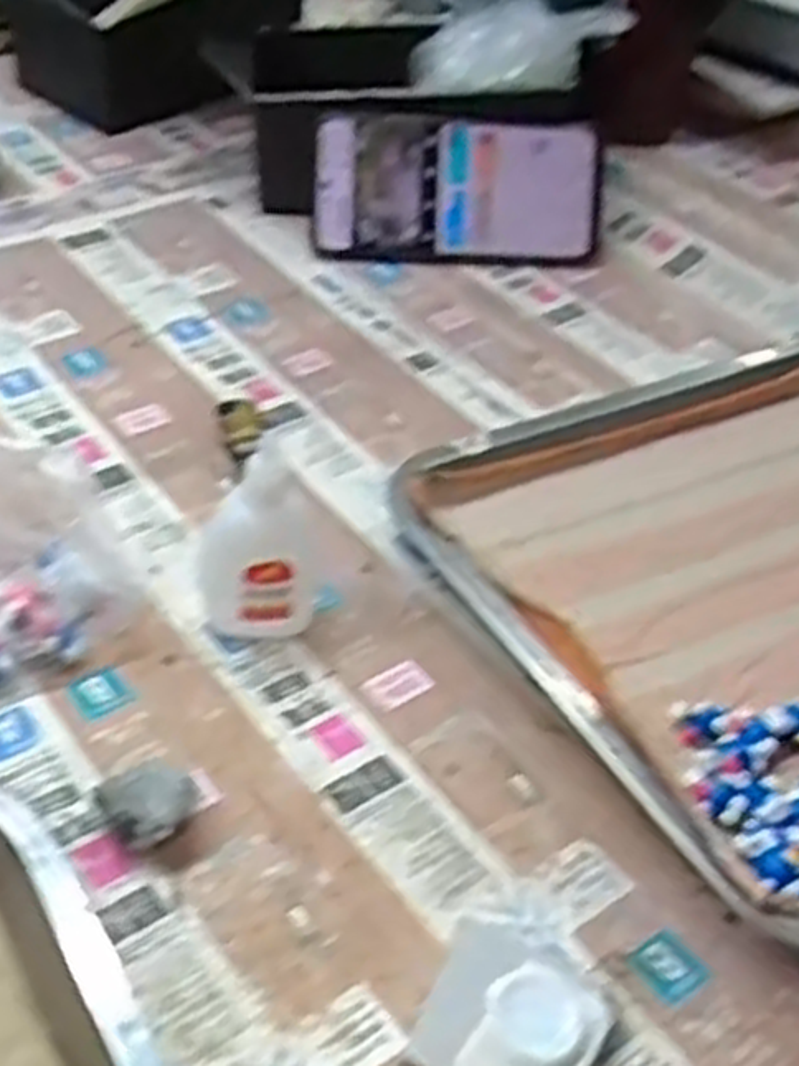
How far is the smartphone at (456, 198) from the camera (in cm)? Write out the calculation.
Opposite edges: (312, 185), (602, 199)
Physical size across the line of sight: about 16.5 cm
Size in pixels = sqrt((602 - 312)^2 + (199 - 185)^2) = 290 px
Focal length: about 1210 px
Distance = focal length * physical size / size in pixels = 1210 * 16.5 / 290 = 68.8 cm
